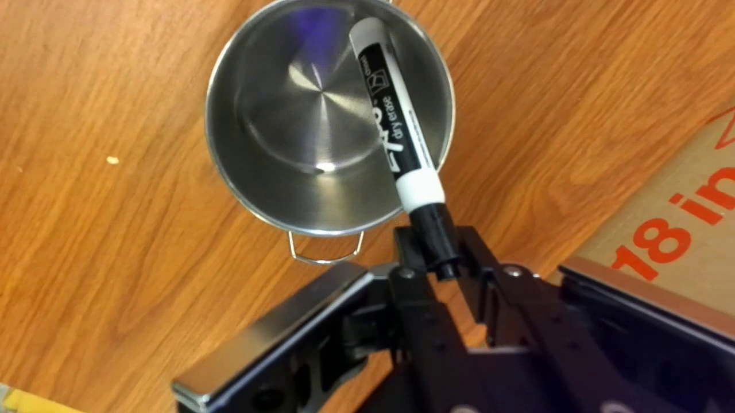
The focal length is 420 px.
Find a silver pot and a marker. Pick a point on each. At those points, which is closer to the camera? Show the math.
Silver pot: pixel (291, 133), depth: about 22.5 cm
Marker: pixel (420, 188), depth: about 15.6 cm
Comparison: 15.6 < 22.5
Answer: marker
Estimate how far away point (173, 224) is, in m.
0.246
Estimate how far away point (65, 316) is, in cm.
26.5
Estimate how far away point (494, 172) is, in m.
0.251
